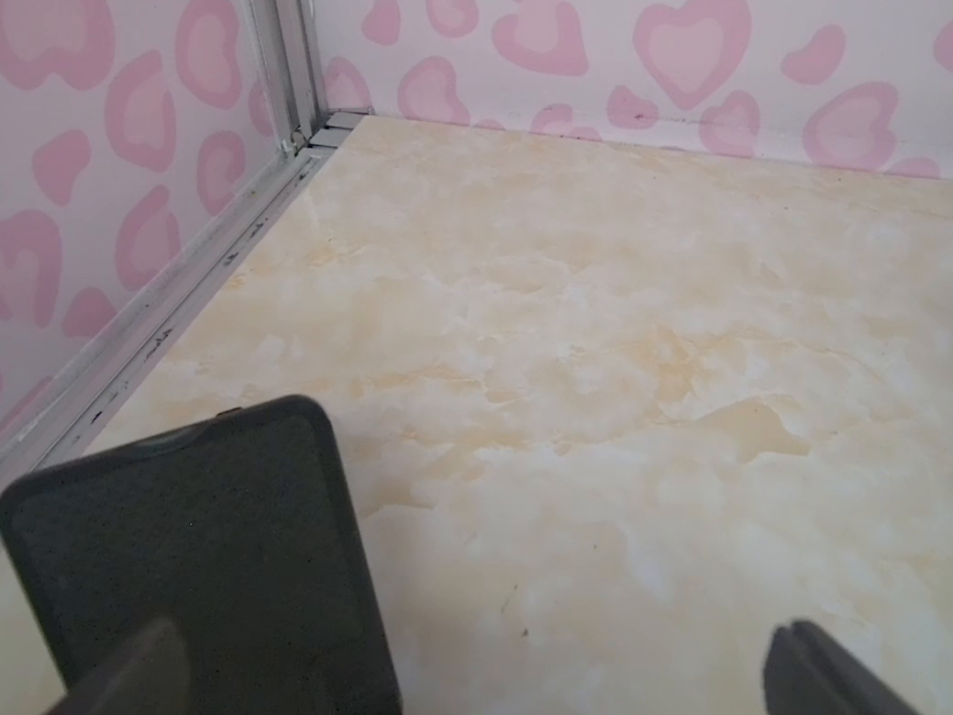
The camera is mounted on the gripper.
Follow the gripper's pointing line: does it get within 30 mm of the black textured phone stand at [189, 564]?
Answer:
No
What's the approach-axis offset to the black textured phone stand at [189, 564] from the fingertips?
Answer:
It's 3.8 cm.
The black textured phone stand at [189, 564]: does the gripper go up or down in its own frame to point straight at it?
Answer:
Move the gripper down.
